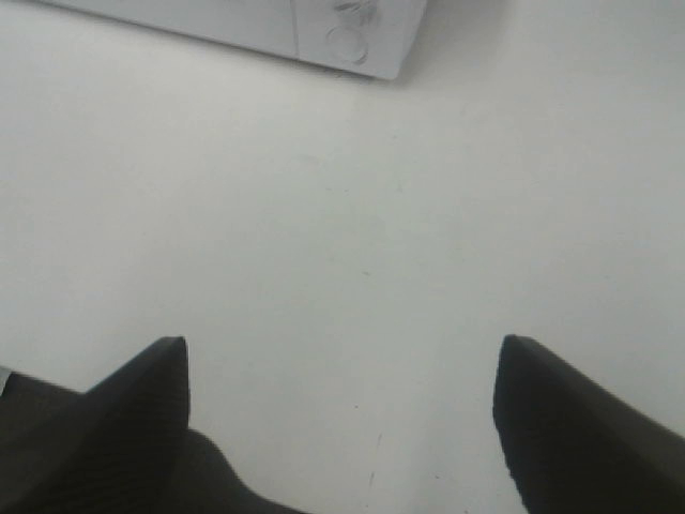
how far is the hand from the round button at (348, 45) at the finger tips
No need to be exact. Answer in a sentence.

Right now, the round button at (348, 45) is 15 in from the gripper tips.

